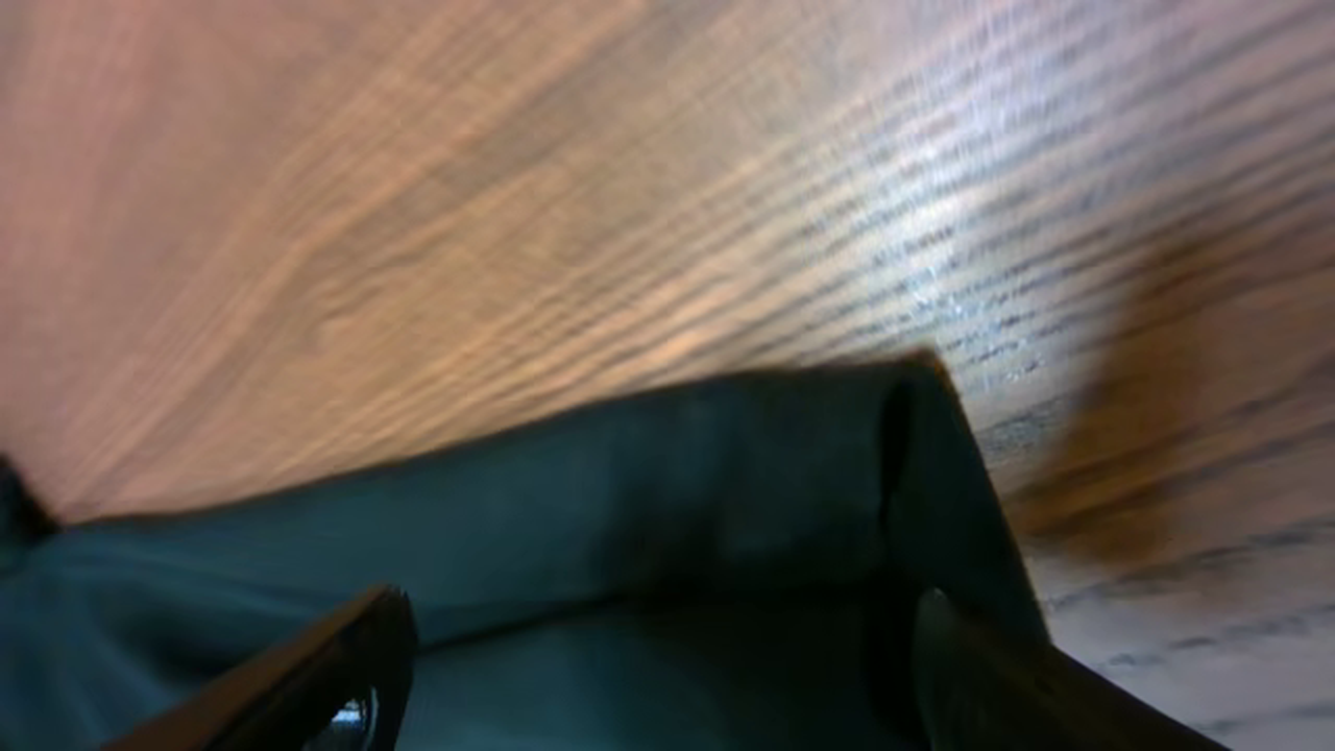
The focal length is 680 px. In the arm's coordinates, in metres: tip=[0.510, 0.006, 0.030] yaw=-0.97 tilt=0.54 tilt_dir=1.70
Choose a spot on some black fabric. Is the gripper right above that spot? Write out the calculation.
Black fabric: at (641, 551)
Spot straight below the gripper: (753, 528)
Gap right in the image ~ -0.025 m
Gap up in the image ~ -0.011 m
Image right, in the arm's axes = (cos(yaw), sin(yaw)) = (cos(-0.97), sin(-0.97)) = (0.565, -0.825)
Image up, in the arm's axes = (-sin(yaw), cos(yaw)) = (0.825, 0.565)
Move = gap right * image right + gap up * image up = -0.025 * (0.565, -0.825) + (-0.011) * (0.825, 0.565) = (-0.023, 0.014) m
Goal = tip + move = (0.510, 0.006) + (-0.023, 0.014) = (0.487, 0.020) m
Length of the move = sqrt((-0.023)**2 + 0.014**2) = 0.027 m
Lined up (within 0.02 m)? 0.027 >= 0.02, so no
